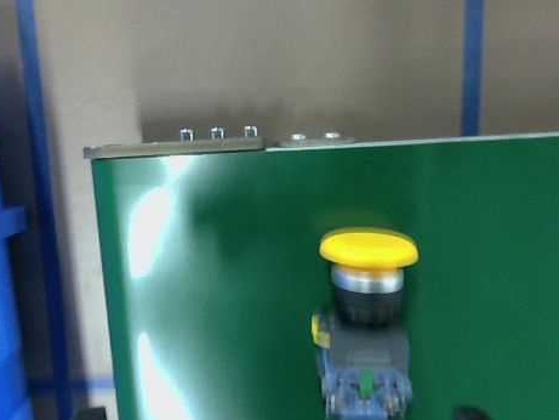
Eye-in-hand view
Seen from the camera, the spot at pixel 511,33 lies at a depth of 31 centimeters.
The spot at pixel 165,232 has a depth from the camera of 25 centimeters.
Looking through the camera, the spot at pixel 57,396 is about 33 centimeters away.
